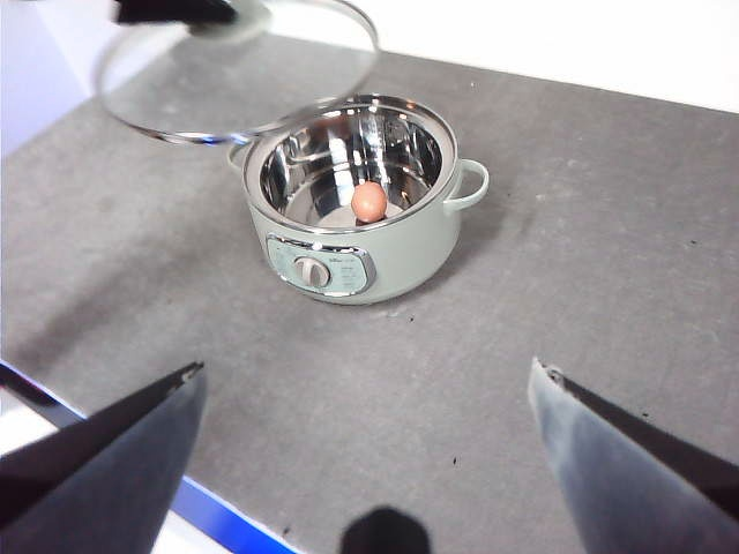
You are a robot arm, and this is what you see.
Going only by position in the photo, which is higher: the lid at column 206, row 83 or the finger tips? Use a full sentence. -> The lid at column 206, row 83 is higher in the photo.
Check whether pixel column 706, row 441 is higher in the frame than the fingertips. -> No.
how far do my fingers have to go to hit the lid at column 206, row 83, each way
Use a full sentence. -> Reaching the lid at column 206, row 83 means the fingers travel 5.9in left, 2.5in up and 14.7in forward.
